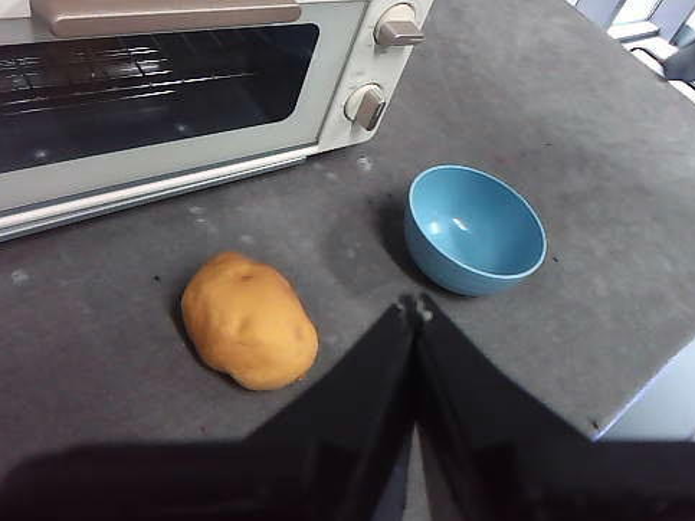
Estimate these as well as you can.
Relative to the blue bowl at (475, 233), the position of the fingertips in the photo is lower.
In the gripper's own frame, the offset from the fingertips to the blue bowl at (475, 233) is 0.05 meters right, 0.17 meters down and 0.41 meters forward.
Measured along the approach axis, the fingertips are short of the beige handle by 0.21 meters.
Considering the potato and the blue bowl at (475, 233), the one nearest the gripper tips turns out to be the potato.
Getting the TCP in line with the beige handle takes 0.14 meters left and 0.04 meters up.
